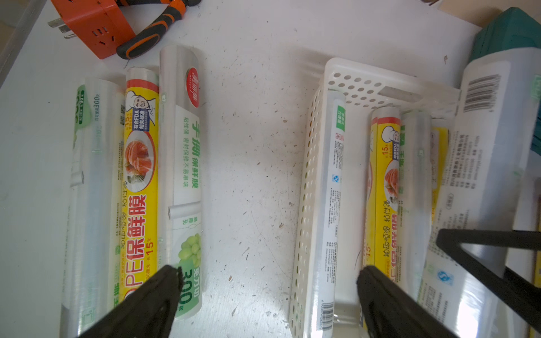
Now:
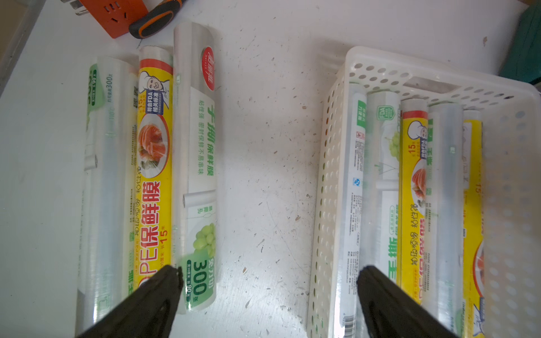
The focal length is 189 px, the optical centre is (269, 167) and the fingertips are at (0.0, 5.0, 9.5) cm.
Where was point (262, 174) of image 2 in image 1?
[247, 184]
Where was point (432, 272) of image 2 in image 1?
[403, 264]
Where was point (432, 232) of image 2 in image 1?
[403, 227]
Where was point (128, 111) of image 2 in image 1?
[115, 129]
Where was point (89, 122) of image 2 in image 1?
[76, 140]
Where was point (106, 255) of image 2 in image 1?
[91, 269]
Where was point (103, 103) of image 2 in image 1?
[90, 121]
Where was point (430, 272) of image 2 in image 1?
[402, 264]
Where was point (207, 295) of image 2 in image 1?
[193, 304]
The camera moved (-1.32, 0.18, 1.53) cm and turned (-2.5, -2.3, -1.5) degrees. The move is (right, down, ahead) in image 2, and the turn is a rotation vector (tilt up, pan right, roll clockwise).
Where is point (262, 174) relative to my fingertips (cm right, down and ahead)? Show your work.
In image 1: (247, 184)
Lens distortion: small
Without the rotation = (247, 184) rotated by (2.5, 2.3, 1.5) degrees = (254, 175)
Parallax in x = 254 - 262 = -8 px, too small to triangulate
Depth by eye ≈ 26.1 cm
Right of the camera = (x - centre x) × depth / focal length = (262 - 269) × 26.1 / 189 = -1.0 cm
Down from the camera = (y - centre y) × depth / focal length = (174 - 167) × 26.1 / 189 = 1.0 cm
Offset = (right, down, depth) - fingertips = (-1.0, 1.0, 26.1) - (0.0, 5.0, 9.5) = (-1.0, -4.0, 16.6) cm
Would the fingertips close on that exact spot? no
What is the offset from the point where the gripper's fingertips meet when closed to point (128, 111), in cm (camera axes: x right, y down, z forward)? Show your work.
In image 1: (115, 129)
Lens distortion: small
Without the rotation = (115, 129) rotated by (2.5, 2.3, 1.5) degrees = (127, 118)
Parallax in y = 118 - 111 = 7 px, too small to triangulate
Depth by eye ≈ 21.5 cm
Right of the camera ≈ -16.0 cm
Down from the camera ≈ -6.0 cm
Offset = (right, down, depth) - fingertips = (-16.0, -6.0, 21.5) - (0.0, 5.0, 9.5) = (-16.0, -11.0, 12.0) cm
Would the fingertips close on that exact spot? no
